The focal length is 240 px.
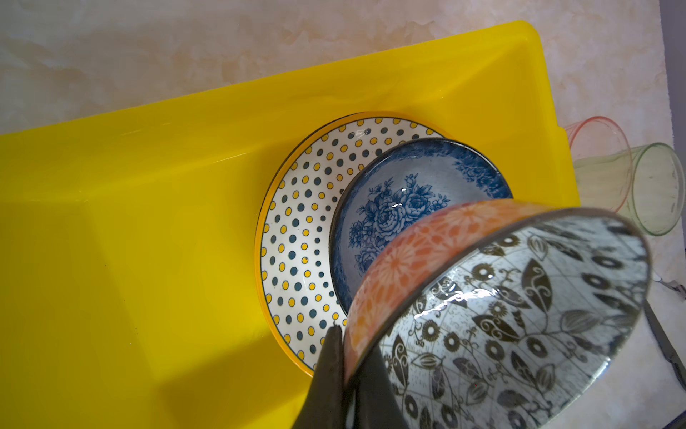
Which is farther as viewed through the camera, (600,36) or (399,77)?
(600,36)

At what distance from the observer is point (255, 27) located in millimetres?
215

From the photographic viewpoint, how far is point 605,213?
0.077 meters

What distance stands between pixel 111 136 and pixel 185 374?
0.186 metres

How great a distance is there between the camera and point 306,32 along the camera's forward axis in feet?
0.744

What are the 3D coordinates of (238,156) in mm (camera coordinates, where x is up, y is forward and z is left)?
(39, 206, 93)

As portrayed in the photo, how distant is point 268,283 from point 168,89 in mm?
170

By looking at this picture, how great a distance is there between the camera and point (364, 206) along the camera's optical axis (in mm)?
167

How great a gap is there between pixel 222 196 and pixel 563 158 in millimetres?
276

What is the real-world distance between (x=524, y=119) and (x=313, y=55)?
7.53 inches

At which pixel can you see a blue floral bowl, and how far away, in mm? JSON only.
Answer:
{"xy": [389, 207], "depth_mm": 178}

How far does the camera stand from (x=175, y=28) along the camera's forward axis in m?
0.198

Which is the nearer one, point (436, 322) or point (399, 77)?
point (436, 322)

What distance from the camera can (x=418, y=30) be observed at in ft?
0.849

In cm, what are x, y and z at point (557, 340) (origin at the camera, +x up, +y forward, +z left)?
(-5.8, 11.0, -9.6)

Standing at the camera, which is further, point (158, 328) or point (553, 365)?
point (158, 328)

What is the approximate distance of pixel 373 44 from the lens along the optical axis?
0.245 metres

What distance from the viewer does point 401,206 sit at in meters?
0.180
